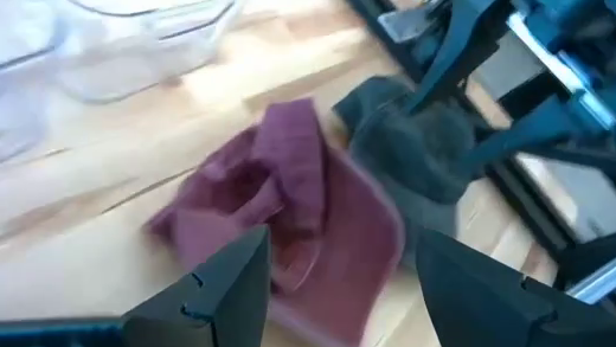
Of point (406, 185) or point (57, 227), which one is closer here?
point (57, 227)

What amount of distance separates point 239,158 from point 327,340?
6.29 inches

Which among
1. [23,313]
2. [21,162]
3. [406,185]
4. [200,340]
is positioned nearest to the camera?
[200,340]

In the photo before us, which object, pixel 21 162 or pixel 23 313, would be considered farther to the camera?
pixel 21 162

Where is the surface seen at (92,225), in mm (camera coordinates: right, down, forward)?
(-149, 36, 266)

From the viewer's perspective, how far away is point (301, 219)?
1.055 feet

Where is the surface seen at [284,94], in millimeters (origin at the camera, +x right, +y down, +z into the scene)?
(-25, -86, 418)

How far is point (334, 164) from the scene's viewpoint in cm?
33.9

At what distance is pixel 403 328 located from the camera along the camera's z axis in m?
0.356

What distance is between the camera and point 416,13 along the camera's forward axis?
568mm

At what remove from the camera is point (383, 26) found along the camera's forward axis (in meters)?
0.555

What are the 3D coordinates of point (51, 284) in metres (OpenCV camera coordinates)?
(-0.160, 0.070, 0.239)

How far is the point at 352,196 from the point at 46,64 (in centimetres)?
26.9

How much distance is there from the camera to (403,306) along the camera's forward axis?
36.7 centimetres

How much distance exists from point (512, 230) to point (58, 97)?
1.768ft

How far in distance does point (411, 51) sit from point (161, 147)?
383 millimetres

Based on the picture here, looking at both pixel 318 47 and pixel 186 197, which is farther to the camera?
pixel 318 47

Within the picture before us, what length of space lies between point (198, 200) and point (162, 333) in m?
0.251

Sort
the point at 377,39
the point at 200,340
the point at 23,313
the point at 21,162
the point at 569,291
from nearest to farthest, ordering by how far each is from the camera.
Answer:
the point at 200,340 < the point at 23,313 < the point at 21,162 < the point at 569,291 < the point at 377,39

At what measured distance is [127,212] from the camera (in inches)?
11.09

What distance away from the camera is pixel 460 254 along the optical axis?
87 millimetres

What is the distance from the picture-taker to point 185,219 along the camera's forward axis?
25.5cm

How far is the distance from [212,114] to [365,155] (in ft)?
0.510
